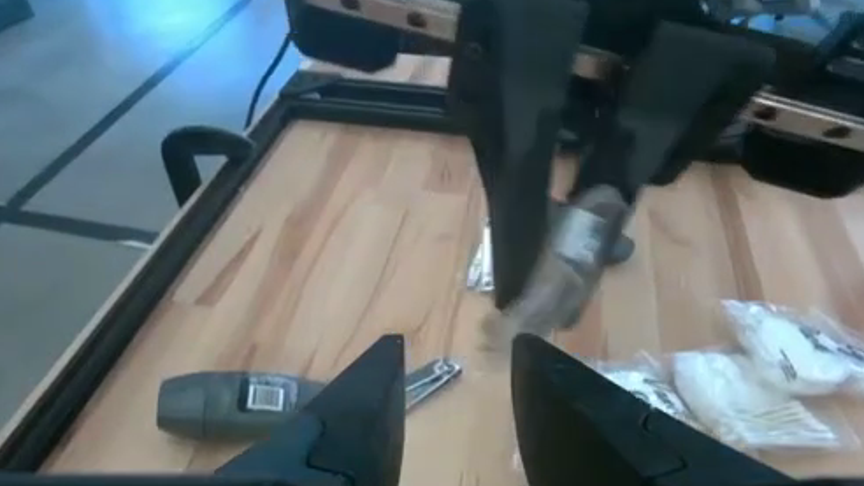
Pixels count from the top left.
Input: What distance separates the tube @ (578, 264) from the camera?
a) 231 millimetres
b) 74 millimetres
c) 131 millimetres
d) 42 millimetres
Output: c)
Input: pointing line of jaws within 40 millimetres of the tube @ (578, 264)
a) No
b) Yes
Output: b)
